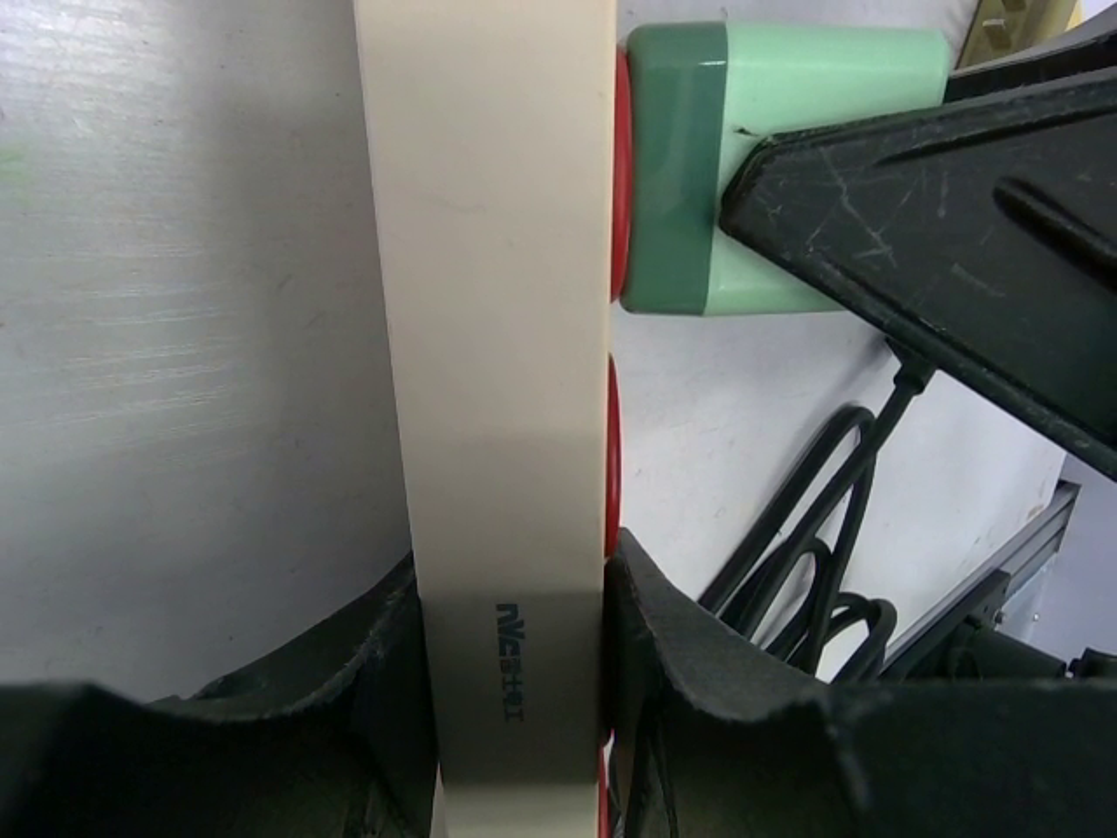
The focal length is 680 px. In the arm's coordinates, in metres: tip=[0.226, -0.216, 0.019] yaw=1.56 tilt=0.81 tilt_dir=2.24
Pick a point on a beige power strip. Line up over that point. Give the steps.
Beige power strip: at (486, 91)
Going straight down, the gripper lands at: (493, 511)
Error right in the picture ≈ -0.032 m
Error up in the picture ≈ 0.083 m
Picture right, in the arm's axes = (cos(yaw), sin(yaw)) = (cos(1.56), sin(1.56)) = (0.011, 1.000)
Picture up, in the arm's axes = (-sin(yaw), cos(yaw)) = (-1.000, 0.011)
Move = error right * picture right + error up * picture up = -0.032 * (0.011, 1.000) + 0.083 * (-1.000, 0.011) = (-0.083, -0.031) m
Target = tip + move = (0.226, -0.216) + (-0.083, -0.031) = (0.143, -0.247) m
Length of the move = sqrt((-0.083)^2 + (-0.031)^2) = 0.089 m
Lined up already (within 0.02 m)? 0.089 >= 0.02, so no
